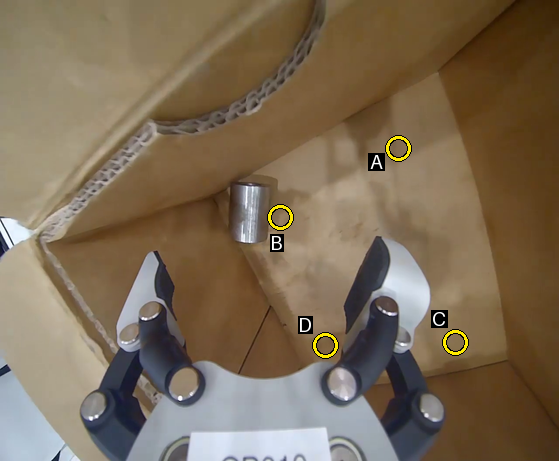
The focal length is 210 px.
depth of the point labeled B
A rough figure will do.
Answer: 9 inches
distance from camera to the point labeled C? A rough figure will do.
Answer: 8 inches
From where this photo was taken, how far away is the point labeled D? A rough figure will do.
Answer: 10 inches
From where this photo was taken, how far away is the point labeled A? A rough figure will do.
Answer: 7 inches
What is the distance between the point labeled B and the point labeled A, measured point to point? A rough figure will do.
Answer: 5 inches
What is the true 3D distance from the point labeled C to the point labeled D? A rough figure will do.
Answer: 5 inches
